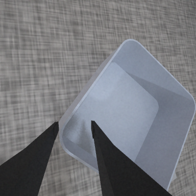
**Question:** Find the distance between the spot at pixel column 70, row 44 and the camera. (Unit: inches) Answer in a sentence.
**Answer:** The spot at pixel column 70, row 44 has a depth from the camera of 9.2 in.

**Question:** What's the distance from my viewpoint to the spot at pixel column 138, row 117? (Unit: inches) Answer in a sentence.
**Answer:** Along the camera's viewing axis, the spot at pixel column 138, row 117 is 11.2 in out.

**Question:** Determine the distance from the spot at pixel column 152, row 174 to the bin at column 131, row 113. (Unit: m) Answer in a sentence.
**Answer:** The 3D distance between the spot at pixel column 152, row 174 and the bin at column 131, row 113 comes to 0.129 m.

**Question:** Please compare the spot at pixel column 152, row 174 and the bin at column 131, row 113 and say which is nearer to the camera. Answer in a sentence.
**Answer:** Of the two, the spot at pixel column 152, row 174 and the bin at column 131, row 113, the one nearest the camera is the spot at pixel column 152, row 174.

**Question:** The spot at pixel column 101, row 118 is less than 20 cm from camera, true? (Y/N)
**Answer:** N

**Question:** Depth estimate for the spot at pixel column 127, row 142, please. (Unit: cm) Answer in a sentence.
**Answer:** The spot at pixel column 127, row 142 lies at roughly 26.3 cm from the camera.

